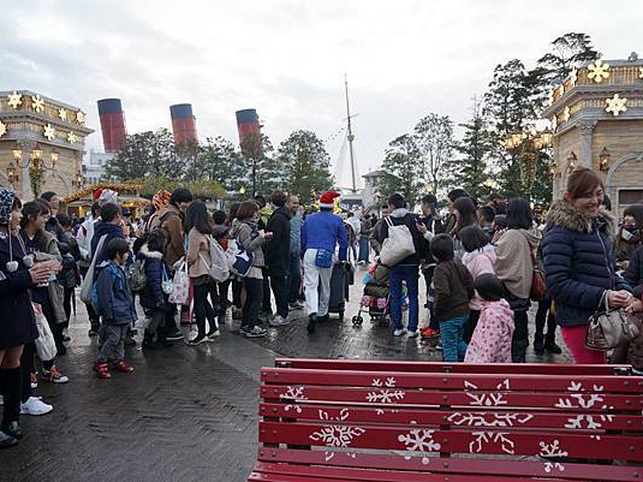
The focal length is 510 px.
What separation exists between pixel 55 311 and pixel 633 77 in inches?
976

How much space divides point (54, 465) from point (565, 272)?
149 inches

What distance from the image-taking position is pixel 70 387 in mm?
5408

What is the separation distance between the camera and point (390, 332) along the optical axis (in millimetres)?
7953

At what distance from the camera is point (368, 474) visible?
2.44 metres

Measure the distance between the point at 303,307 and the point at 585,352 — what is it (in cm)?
720

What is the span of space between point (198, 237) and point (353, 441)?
4.91 metres

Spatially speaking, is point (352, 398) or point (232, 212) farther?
point (232, 212)

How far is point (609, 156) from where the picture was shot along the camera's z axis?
22.5 m

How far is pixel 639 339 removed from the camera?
15.2 feet

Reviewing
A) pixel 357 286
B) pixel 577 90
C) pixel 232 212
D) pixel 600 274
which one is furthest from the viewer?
pixel 577 90

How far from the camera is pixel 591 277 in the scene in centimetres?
341

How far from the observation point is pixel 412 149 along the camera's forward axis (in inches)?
1613

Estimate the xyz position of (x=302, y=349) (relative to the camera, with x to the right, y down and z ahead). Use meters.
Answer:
(-0.26, 1.47, 6.98)

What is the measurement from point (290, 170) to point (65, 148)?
19.3 meters

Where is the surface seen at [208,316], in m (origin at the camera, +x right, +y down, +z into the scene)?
(-1.63, 1.09, 7.38)

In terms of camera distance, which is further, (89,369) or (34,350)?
(89,369)

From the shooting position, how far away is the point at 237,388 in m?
5.39

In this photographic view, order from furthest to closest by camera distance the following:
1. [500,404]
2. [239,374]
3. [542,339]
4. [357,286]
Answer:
1. [357,286]
2. [542,339]
3. [239,374]
4. [500,404]

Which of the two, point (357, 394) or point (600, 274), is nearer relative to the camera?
point (357, 394)

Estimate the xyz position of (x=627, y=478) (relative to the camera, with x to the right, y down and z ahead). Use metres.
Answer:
(1.37, 1.06, 2.28)

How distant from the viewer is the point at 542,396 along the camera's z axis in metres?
2.37

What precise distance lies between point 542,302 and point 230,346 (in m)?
4.29
